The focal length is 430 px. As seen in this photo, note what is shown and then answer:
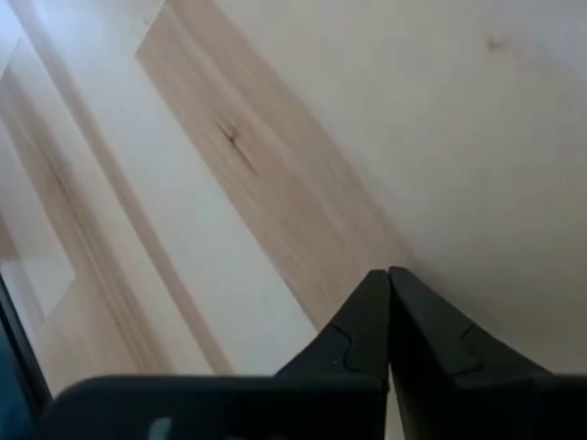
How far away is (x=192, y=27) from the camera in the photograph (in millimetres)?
149

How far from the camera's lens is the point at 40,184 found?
214mm

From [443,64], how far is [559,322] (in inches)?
2.52

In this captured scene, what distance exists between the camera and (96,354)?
194mm

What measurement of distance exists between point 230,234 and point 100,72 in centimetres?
9.3

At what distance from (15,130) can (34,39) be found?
0.045m

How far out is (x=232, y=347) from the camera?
14.6cm

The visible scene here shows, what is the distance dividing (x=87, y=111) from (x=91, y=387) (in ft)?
0.581

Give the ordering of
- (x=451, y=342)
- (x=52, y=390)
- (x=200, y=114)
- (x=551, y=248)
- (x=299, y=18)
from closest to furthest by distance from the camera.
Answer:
1. (x=451, y=342)
2. (x=551, y=248)
3. (x=299, y=18)
4. (x=200, y=114)
5. (x=52, y=390)

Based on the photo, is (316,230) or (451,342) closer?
(451,342)

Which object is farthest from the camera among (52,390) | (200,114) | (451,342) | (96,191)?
(52,390)

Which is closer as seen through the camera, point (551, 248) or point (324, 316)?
point (551, 248)

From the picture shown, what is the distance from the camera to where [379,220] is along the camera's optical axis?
0.111 m

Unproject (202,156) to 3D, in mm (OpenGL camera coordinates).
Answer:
(-30, 21, -150)

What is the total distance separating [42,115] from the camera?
21.0cm

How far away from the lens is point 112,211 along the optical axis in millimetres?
181

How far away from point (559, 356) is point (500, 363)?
0.042m

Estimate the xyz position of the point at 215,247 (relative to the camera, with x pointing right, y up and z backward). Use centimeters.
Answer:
(-2.5, -0.9, -14.8)

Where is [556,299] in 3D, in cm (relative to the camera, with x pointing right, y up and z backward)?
(5.7, -1.7, -8.7)

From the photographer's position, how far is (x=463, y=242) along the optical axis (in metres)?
0.098

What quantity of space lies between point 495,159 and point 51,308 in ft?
0.673

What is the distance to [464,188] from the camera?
9.7 cm

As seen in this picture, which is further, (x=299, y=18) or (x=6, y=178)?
(x=6, y=178)
